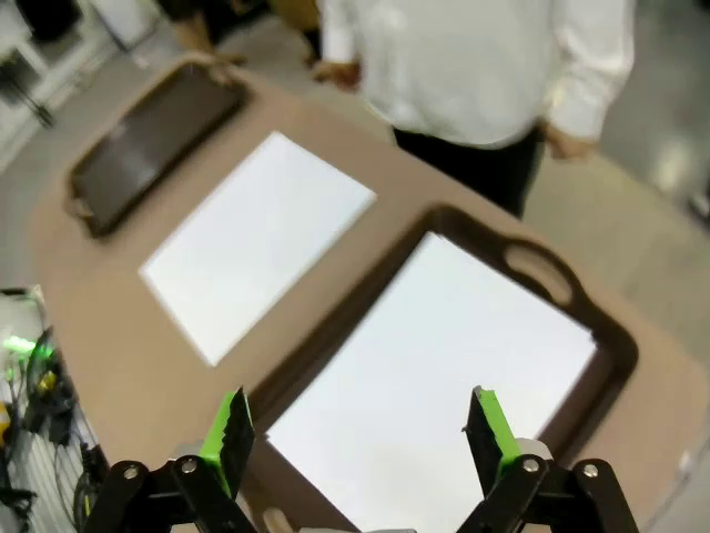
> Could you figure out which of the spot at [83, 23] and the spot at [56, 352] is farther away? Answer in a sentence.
Checking the spot at [83, 23] against the spot at [56, 352], the farther from the camera turns out to be the spot at [83, 23].
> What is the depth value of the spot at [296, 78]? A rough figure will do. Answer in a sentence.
The estimated depth of the spot at [296, 78] from the camera is 2014 millimetres.
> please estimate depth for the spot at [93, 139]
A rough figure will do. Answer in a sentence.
From the viewpoint of this photo, the spot at [93, 139] is 768 millimetres away.
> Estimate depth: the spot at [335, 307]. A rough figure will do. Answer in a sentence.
In camera coordinates, the spot at [335, 307] has a depth of 430 millimetres.
